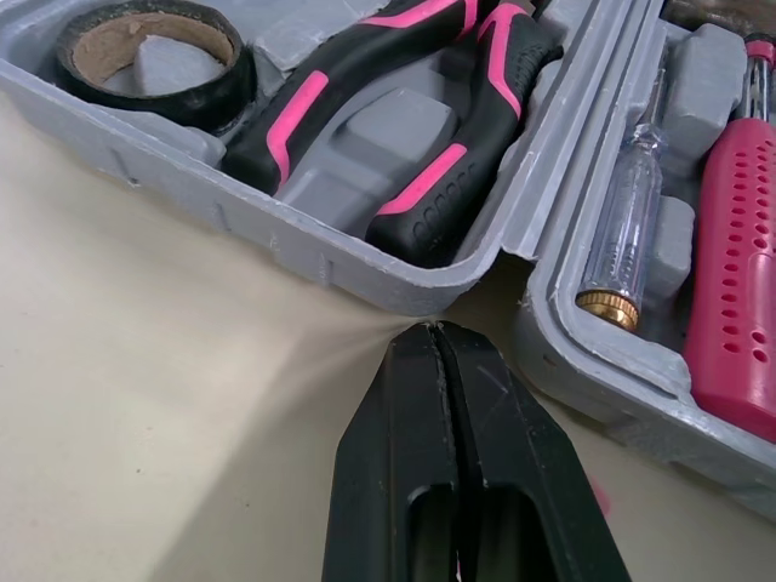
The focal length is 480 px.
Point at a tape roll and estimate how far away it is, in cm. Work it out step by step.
Location: (98, 43)
Edges: (63, 32), (254, 80)
Size in pixels = √((254 − 63)² + (80 − 32)²) = 197 px
Physical size ≈ 4.3 cm
Distance = focal length × physical size ÷ size in pixels = 480 × 4.3 ÷ 197 = 10.5 cm
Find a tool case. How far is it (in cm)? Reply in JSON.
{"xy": [628, 381], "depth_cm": 8.0}
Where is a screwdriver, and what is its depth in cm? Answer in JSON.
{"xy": [731, 334], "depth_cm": 9.4}
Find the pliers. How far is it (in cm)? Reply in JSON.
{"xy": [434, 206], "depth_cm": 9.4}
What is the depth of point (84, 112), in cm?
8.8
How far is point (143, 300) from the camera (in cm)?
10.3
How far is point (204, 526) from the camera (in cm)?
8.4
